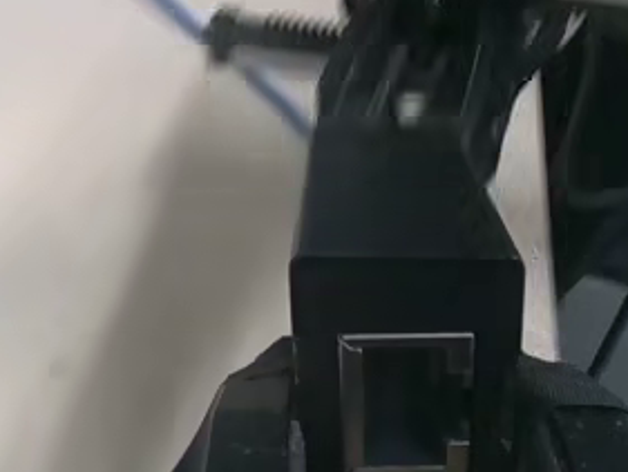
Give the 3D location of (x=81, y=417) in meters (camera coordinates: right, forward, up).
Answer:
(-0.059, 0.220, -0.046)

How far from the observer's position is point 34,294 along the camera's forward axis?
24.6 cm

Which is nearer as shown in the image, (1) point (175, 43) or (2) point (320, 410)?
(2) point (320, 410)

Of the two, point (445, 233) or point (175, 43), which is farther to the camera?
point (175, 43)

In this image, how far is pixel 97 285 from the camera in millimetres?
260

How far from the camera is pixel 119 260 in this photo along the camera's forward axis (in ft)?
0.894

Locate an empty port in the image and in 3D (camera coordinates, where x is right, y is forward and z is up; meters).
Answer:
[407,403], at (0.008, 0.078, -0.015)

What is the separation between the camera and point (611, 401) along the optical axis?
0.261 ft

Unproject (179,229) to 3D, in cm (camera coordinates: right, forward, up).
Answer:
(-4.5, 29.8, 0.2)

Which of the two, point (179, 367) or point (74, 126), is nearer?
point (179, 367)

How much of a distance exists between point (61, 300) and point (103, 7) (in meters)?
0.195

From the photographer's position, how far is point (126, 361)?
24.1cm

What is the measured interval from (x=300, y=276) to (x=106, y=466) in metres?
0.150

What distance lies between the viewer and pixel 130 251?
27.8 centimetres

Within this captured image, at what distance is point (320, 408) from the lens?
0.078 m

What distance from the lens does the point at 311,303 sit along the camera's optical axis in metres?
0.079

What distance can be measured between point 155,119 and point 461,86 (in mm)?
185

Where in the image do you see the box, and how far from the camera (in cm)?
(407, 298), 7.8 cm
